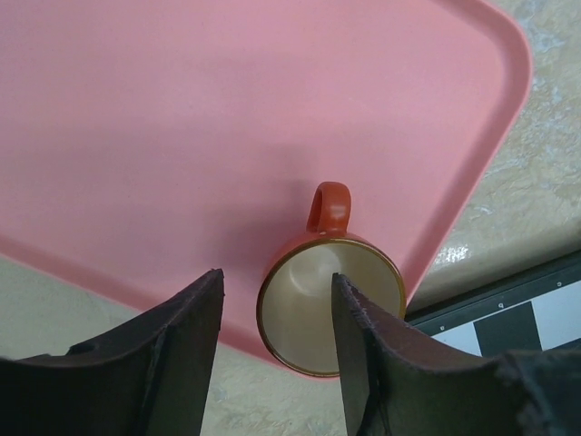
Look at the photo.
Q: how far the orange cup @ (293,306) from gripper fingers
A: about 0.014 m
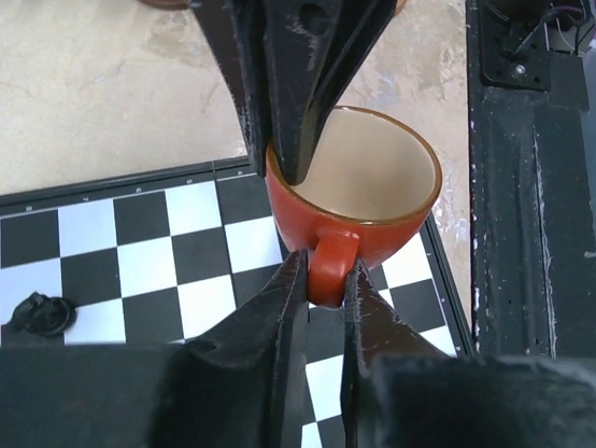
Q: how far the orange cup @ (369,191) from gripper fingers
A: about 0.041 m
